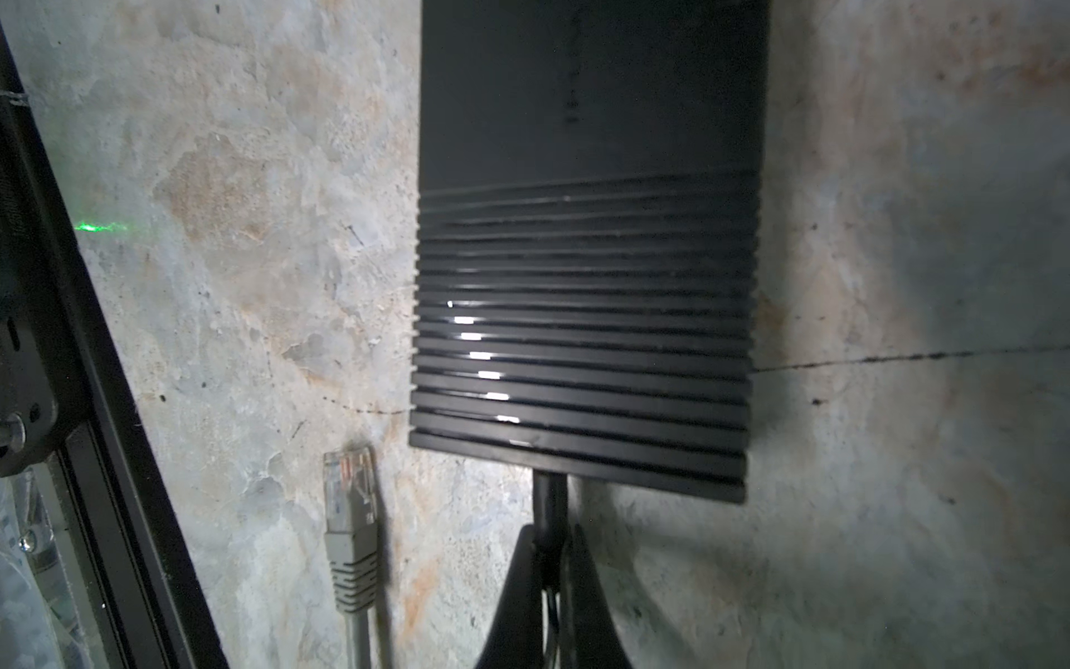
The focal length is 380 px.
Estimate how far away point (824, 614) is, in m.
0.08
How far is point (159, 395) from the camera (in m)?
0.15
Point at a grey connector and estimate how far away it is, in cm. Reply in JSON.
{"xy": [351, 537], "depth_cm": 10.9}
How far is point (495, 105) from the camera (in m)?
0.08
